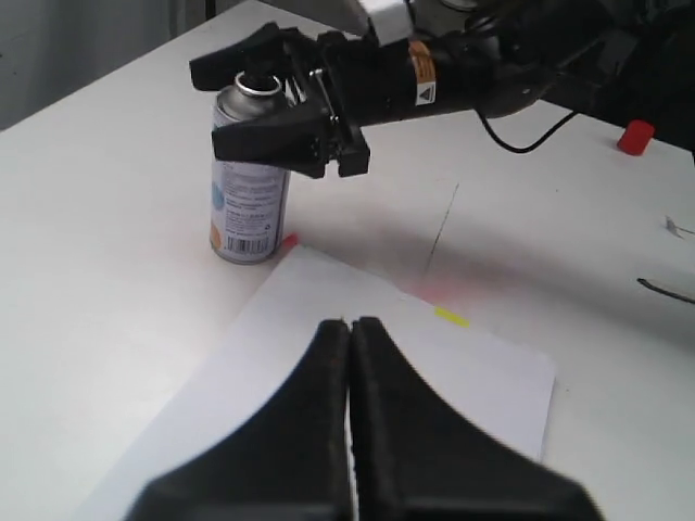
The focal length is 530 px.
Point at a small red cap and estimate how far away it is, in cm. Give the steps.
Location: (635, 135)
Opposite edges: (624, 130), (647, 144)
Size in the image = sqrt((647 - 624)^2 + (144 - 130)^2) = 27 px
Real size: about 3.5 cm
Distance from the camera = focal length * real size / size in the image = 530 * 3.5 / 27 = 68.7 cm
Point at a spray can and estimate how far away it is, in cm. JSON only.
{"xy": [251, 207], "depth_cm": 39.7}
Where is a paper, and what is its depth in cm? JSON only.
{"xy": [434, 370], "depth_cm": 40.0}
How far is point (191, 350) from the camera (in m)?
0.376
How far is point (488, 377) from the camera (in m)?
0.406
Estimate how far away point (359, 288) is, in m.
0.447
